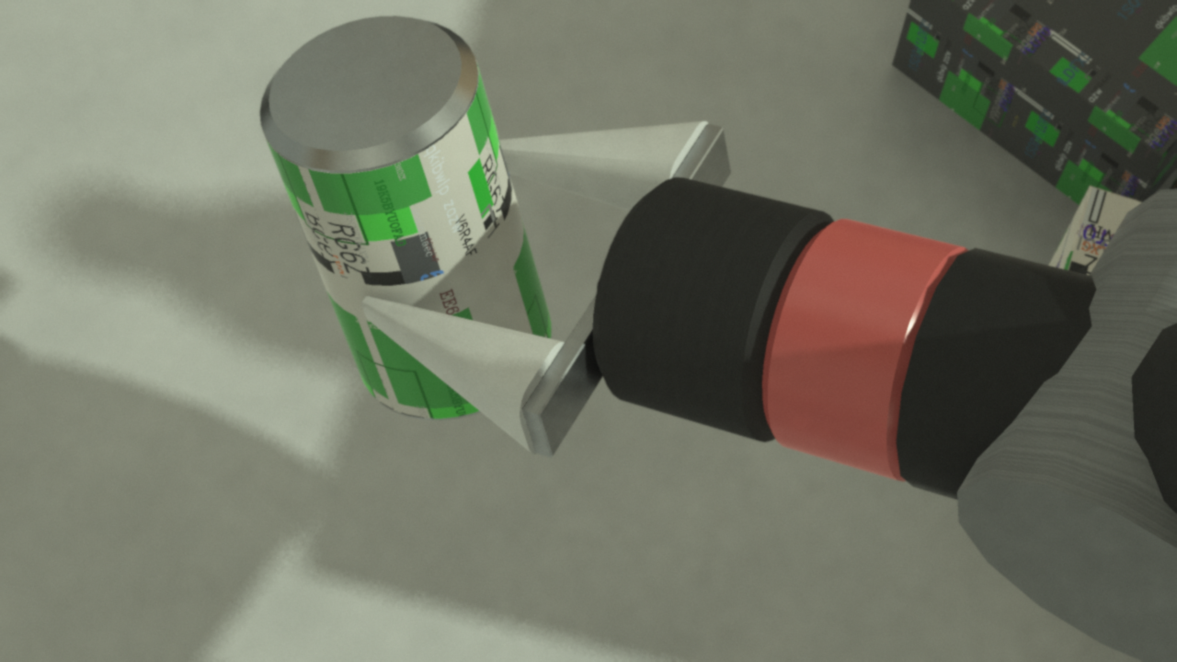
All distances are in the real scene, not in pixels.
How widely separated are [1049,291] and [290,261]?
0.440m

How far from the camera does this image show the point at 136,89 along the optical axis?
0.951 metres

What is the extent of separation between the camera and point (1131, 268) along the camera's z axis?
1.807 feet

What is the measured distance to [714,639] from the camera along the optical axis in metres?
0.858

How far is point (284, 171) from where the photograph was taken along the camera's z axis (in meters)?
0.620

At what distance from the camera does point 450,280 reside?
0.640m

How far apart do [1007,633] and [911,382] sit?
1.088ft

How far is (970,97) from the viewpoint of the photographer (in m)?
0.931

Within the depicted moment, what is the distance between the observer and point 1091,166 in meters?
0.902

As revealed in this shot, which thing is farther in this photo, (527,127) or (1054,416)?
(527,127)

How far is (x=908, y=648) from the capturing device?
2.813ft

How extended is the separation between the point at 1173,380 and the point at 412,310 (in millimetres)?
232

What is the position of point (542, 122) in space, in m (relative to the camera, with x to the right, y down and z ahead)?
(-0.020, -0.093, 0.946)

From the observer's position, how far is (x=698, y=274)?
1.926 ft

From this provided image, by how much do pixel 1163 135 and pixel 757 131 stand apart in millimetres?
180

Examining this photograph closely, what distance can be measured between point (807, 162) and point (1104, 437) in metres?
0.435

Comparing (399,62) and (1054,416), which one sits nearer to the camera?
(1054,416)

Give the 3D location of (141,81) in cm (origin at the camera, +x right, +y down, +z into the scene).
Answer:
(-20.1, -11.2, 95.2)

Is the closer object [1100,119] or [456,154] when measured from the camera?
[456,154]

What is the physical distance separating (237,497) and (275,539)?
0.080ft

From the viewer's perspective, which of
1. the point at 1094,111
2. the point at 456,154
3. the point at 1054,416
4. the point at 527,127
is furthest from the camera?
the point at 527,127

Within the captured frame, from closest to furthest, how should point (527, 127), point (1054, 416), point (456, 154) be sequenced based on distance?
point (1054, 416) < point (456, 154) < point (527, 127)

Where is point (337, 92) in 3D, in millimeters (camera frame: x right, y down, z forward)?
(-73, -70, 619)
